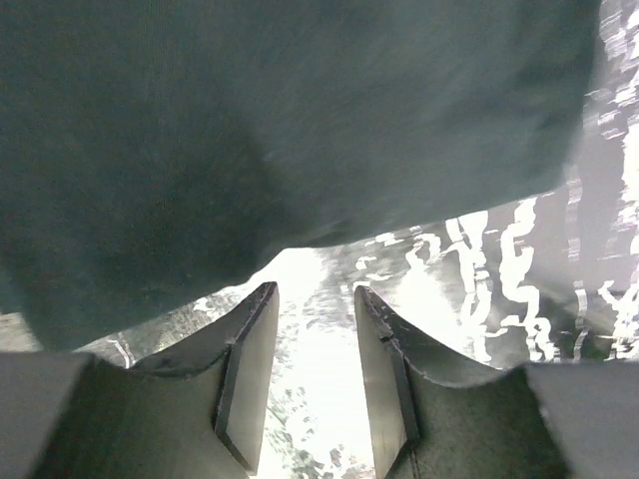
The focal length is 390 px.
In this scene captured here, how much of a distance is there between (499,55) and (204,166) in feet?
0.39

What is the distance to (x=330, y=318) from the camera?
20.6 cm

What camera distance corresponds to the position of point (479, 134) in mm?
154

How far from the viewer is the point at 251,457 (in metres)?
0.10

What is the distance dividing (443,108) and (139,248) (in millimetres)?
116

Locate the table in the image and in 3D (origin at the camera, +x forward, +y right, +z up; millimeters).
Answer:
[311, 289], at (194, -5, -23)

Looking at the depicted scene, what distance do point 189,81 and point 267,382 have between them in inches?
3.66

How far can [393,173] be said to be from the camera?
142 millimetres

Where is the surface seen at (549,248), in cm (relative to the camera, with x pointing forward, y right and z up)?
(26.6, 15.8, -0.4)

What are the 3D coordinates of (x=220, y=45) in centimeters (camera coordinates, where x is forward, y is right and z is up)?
(10.7, -2.8, 5.5)

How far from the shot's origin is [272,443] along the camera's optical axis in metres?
0.22

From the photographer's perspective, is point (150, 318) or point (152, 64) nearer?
point (152, 64)

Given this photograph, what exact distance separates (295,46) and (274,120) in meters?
0.02

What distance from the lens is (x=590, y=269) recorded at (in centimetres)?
29.8

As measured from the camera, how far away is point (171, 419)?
0.05m

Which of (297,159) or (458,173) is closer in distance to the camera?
(297,159)

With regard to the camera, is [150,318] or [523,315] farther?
[523,315]

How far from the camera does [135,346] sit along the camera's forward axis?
0.546ft
